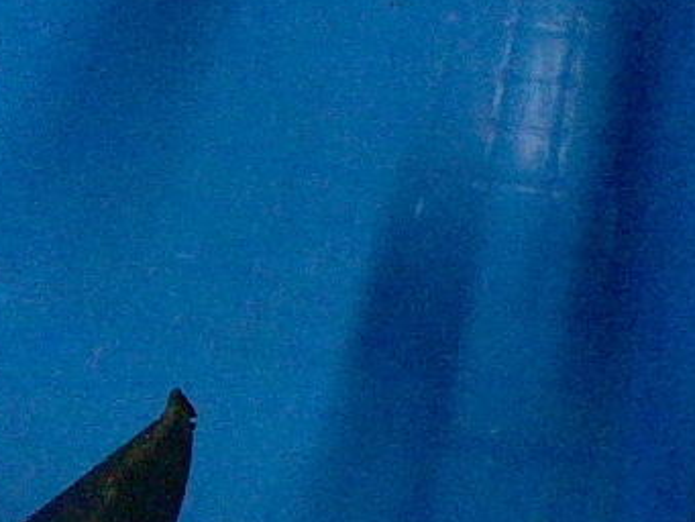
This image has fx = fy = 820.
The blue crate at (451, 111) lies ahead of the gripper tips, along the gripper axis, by 175 millimetres.
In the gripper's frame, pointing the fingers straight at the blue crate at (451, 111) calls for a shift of 8 millimetres left and 23 millimetres down.
